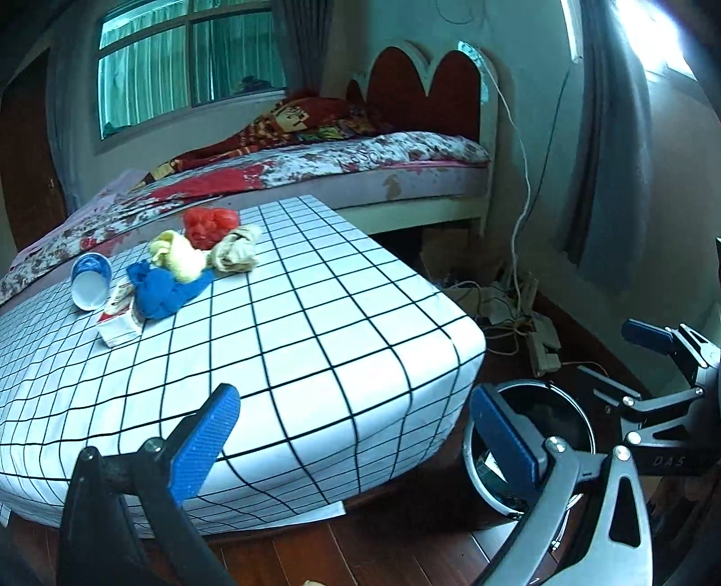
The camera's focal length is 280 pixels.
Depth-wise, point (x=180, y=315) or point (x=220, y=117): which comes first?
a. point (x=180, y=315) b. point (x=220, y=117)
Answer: a
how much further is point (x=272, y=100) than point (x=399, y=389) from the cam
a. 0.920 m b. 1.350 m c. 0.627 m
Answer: b
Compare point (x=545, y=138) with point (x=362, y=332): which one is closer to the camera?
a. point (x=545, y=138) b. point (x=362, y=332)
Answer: b
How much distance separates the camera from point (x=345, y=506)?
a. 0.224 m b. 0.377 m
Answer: b
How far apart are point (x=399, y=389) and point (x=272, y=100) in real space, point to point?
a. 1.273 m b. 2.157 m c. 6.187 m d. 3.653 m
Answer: b
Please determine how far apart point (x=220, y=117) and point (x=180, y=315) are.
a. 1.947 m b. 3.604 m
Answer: a
